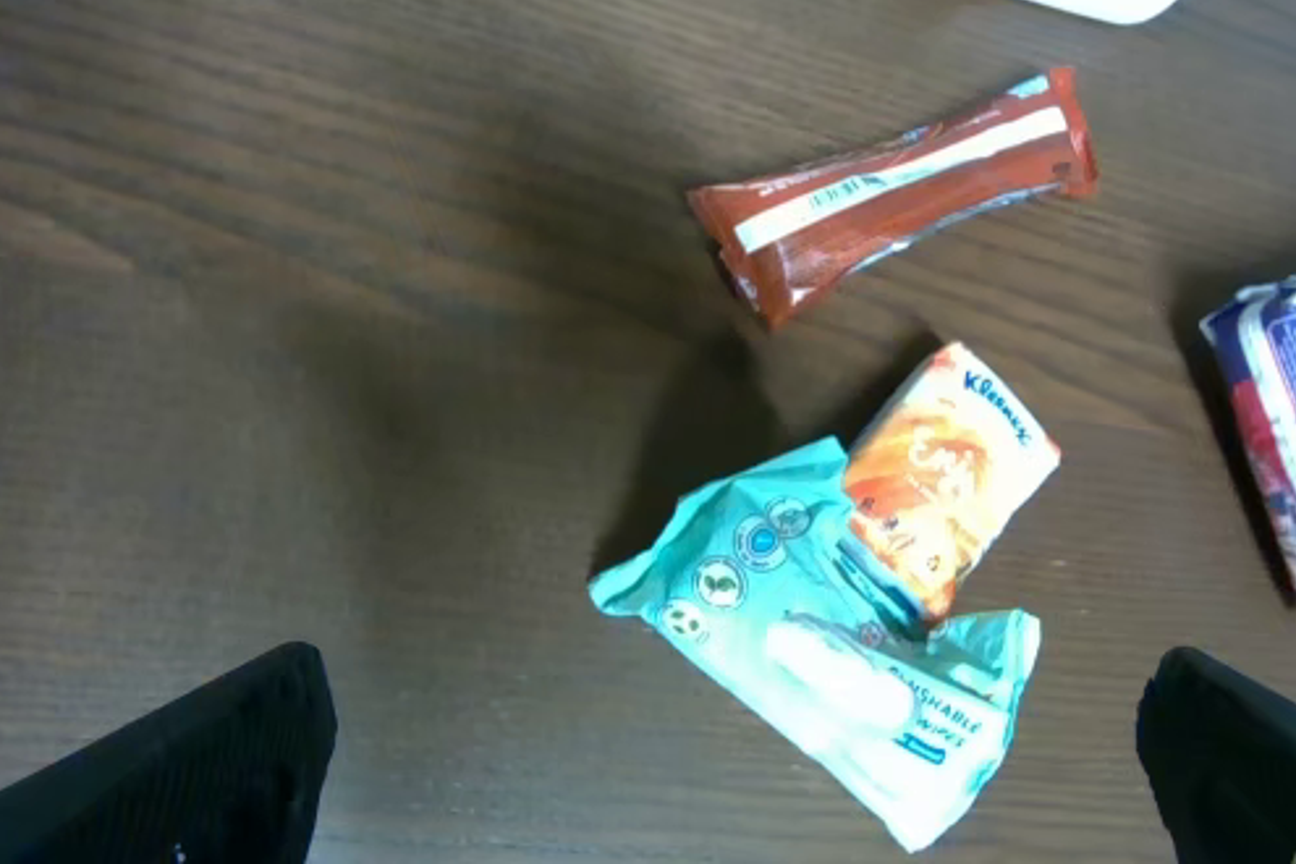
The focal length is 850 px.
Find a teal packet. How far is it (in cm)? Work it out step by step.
Pixel: (891, 705)
Opposite edges: (683, 497), (1007, 750)
Apparent size = sqrt((1007 - 683)^2 + (750 - 497)^2) = 411 px
Actual size: about 10.7 cm
Depth = focal length * actual size / apparent size = 850 * 10.7 / 411 = 22.1 cm
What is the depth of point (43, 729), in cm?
19.3
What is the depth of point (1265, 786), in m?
0.075
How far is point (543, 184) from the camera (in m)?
0.268
